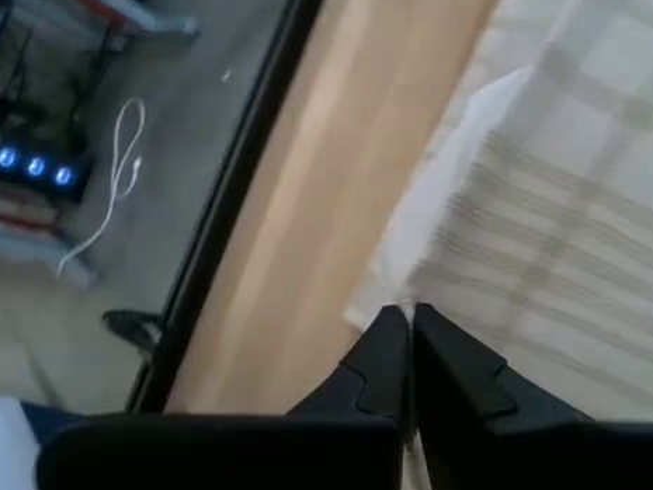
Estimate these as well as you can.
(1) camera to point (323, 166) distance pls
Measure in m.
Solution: about 0.316 meters
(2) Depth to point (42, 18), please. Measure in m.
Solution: about 2.701 meters
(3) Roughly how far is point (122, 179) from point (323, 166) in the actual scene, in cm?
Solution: about 212.3 centimeters
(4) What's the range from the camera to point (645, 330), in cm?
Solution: about 17.2 centimeters
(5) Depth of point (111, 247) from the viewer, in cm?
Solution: about 209.5 centimeters
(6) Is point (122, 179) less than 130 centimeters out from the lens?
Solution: no
